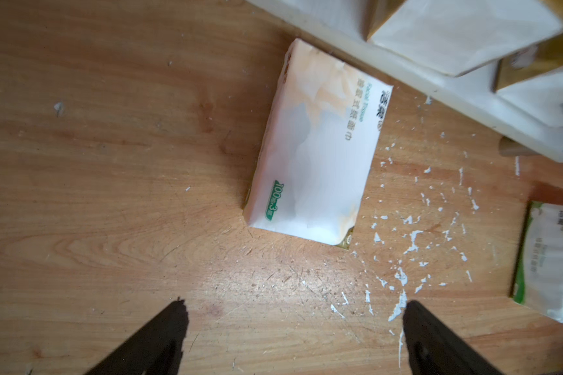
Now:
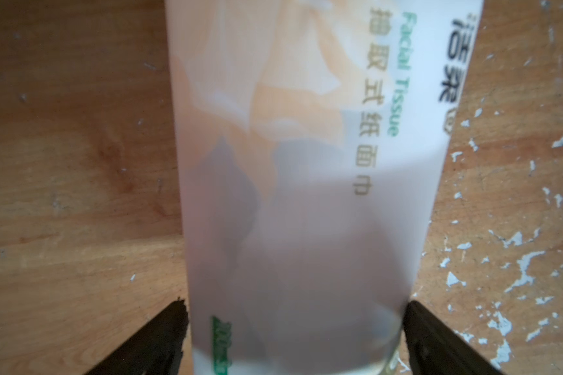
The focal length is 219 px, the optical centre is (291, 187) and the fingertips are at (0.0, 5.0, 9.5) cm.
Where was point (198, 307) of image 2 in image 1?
[268, 176]
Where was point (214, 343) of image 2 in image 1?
[271, 195]
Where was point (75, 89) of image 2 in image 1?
[201, 69]
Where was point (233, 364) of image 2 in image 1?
[277, 210]
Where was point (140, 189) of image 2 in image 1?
[215, 133]
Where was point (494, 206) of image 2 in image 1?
[399, 197]
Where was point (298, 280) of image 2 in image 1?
[318, 170]
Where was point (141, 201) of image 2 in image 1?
[213, 140]
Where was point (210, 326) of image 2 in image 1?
[272, 186]
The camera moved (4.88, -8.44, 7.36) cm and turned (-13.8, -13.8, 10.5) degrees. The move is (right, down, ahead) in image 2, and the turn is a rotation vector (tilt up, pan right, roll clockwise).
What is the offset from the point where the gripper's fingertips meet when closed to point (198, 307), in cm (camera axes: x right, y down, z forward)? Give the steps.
Same point in image 1: (268, 176)
Lens distortion: small
Without the rotation = (268, 176) rotated by (13.8, 13.8, -10.5) degrees = (314, 121)
Shift in y = 121 - 307 = -186 px
Pixels from centre = 121 - 187 = -66 px
Depth = (focal length * move down - pixels from centre * move ahead) / shift = (219 * (-8.44) - (-66) * 7.36) / (-186) = (-1848.36 - (-485.76)) / (-186) = -1362.6 / (-186) = 7.3 cm
Right of the camera: about -3.1 cm
Down from the camera: about 3.8 cm
Offset = (right, down, depth) - fingertips = (-3.1, 3.8, 7.3) - (0.0, 5.0, 9.5) = (-3.1, -1.2, -2.2) cm
Between the fingers? no
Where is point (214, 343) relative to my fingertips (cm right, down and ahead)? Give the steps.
Same point in image 1: (271, 195)
Lens distortion: small
Without the rotation = (271, 195) rotated by (13.8, 13.8, -10.5) degrees = (321, 140)
Shift in y = 140 - 343 = -203 px
Pixels from centre = 140 - 187 = -47 px
Depth = (focal length * move down - pixels from centre * move ahead) / shift = (219 * (-8.44) - (-47) * 7.36) / (-203) = (-1848.36 - (-345.92)) / (-203) = -1502.44 / (-203) = 7.4 cm
Right of the camera: about -2.6 cm
Down from the camera: about 5.0 cm
Offset = (right, down, depth) - fingertips = (-2.6, 5.0, 7.4) - (0.0, 5.0, 9.5) = (-2.6, 0.0, -2.1) cm
Between the fingers? maybe
